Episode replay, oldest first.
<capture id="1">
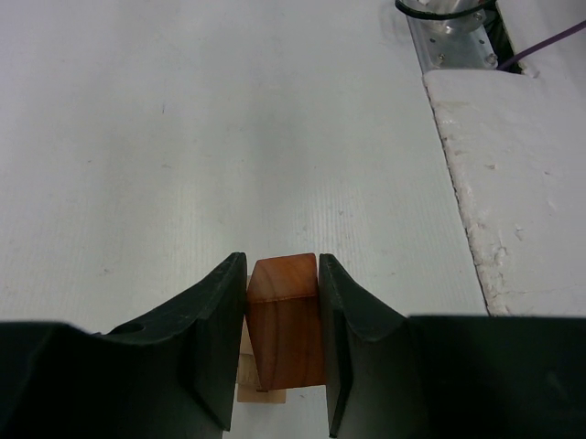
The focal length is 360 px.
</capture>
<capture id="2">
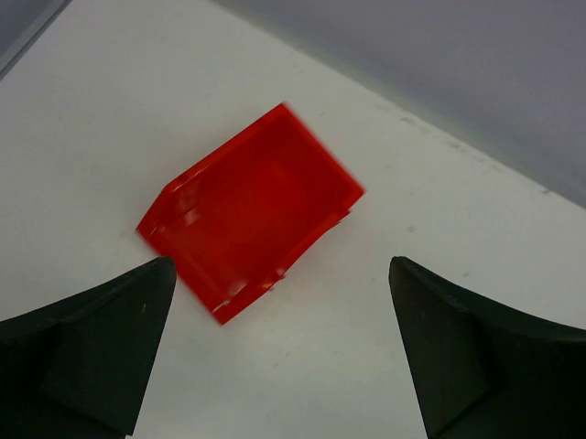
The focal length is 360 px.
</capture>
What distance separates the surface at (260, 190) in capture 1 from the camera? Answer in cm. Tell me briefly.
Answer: The camera is 32.1 centimetres from the surface at (260, 190) in capture 1.
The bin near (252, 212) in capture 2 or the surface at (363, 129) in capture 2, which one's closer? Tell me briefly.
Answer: The bin near (252, 212) in capture 2 is closer to the camera.
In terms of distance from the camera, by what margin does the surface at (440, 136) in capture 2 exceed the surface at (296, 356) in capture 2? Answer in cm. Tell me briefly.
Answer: 12.5 centimetres behind.
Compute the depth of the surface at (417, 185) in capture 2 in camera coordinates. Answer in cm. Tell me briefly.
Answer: I'd say 45.5 centimetres.
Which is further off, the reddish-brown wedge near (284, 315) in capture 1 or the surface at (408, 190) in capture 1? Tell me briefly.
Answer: The surface at (408, 190) in capture 1, I'd say.
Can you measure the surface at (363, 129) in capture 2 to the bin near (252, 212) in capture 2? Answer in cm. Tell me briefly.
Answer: Just about 18.4 centimetres.
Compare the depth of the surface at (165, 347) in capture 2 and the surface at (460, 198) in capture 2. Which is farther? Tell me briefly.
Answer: The surface at (460, 198) in capture 2 is farther.
